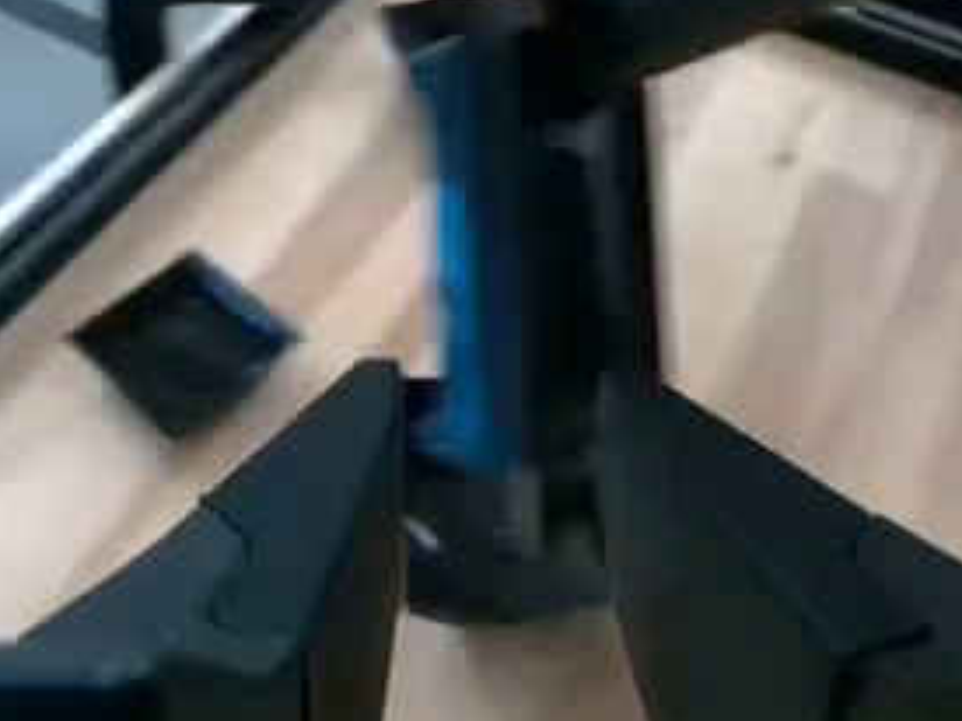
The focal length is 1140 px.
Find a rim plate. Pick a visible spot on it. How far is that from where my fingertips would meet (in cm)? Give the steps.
Where the fingertips would meet: pixel (522, 425), depth ≈ 11.0 cm
Rim plate: pixel (183, 337), depth ≈ 42.2 cm
Forward = object depth − fingertip depth = 42.2 − 11.0 = 31.2 cm
Right of the fingertips ≈ -9.7 cm
Down from the fingertips ≈ 2.2 cm
Total distance = √(forward² + right² + down²) = √(31.2² + (-9.7)² + 2.2²) = 32.7 cm
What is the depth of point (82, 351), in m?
0.41
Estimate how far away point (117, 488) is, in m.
0.39
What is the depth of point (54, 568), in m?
0.36
